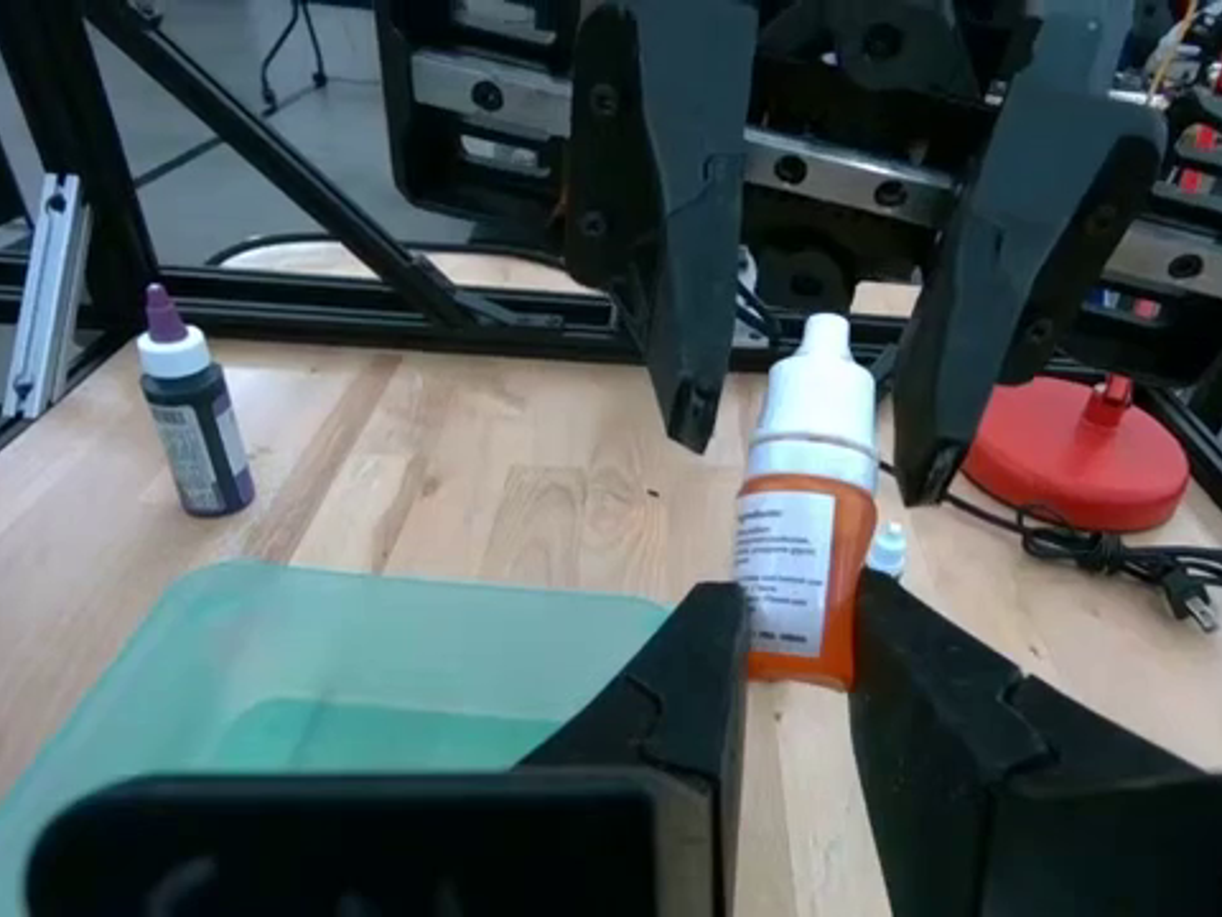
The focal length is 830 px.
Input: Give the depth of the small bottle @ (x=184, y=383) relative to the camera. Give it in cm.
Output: 37.7
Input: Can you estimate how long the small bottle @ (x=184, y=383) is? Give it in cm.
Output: 11.5
